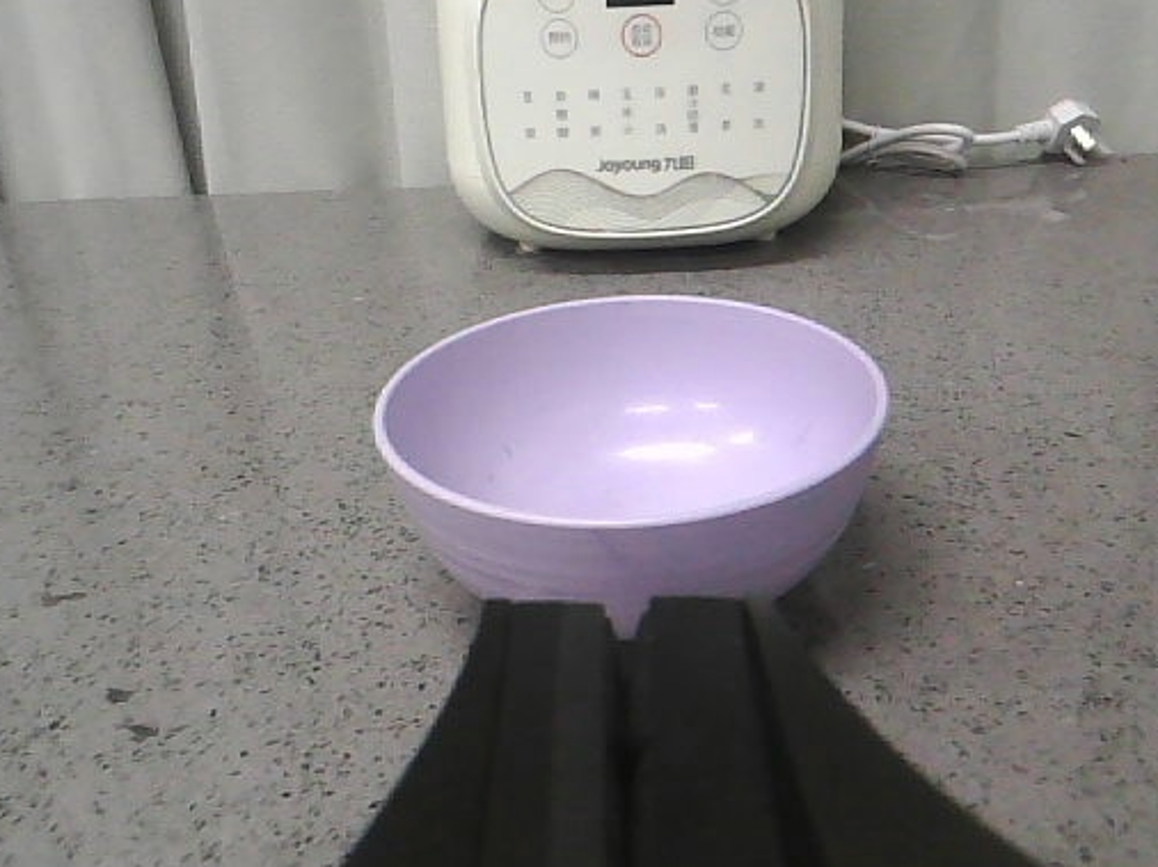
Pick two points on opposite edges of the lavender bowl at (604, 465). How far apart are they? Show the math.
Actual span: about 12.2 cm
Edges: (412, 515), (886, 393)
Apparent span = sqrt((886 - 412)^2 + (515 - 393)^2) = 489 px
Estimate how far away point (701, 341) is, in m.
0.35
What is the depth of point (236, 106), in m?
0.71
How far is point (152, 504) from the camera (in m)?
0.38
